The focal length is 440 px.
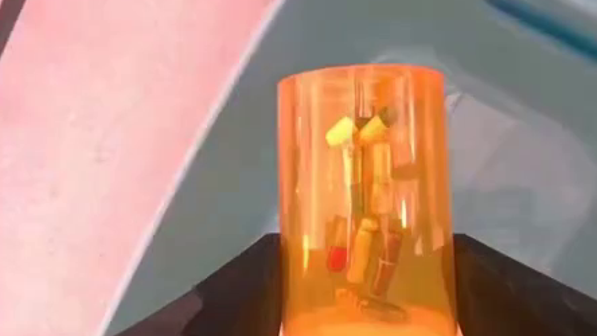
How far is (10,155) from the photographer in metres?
1.324

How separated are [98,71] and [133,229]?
44.0cm

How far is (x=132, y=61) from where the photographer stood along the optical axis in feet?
3.936

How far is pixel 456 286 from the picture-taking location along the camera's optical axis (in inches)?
3.72

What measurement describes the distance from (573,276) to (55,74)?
54.80 inches

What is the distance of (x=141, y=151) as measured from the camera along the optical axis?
1198mm

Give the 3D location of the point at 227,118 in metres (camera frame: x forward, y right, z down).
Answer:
(0.135, -0.021, -0.015)

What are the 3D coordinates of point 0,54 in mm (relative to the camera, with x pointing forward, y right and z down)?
(1324, -860, -328)

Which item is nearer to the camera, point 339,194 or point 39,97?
point 339,194

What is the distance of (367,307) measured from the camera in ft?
0.276

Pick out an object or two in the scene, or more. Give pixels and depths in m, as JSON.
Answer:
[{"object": "teal tub", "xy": [527, 176], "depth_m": 0.179}, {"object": "held bottle", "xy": [365, 237], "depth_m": 0.085}]

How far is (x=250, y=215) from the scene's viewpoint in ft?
0.611

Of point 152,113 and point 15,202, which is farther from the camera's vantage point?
point 15,202

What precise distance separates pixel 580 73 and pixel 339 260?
0.109 metres

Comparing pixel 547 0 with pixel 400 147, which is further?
pixel 547 0

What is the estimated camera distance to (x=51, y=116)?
127.8 cm

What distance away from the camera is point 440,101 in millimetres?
95

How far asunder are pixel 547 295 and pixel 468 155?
0.126 metres
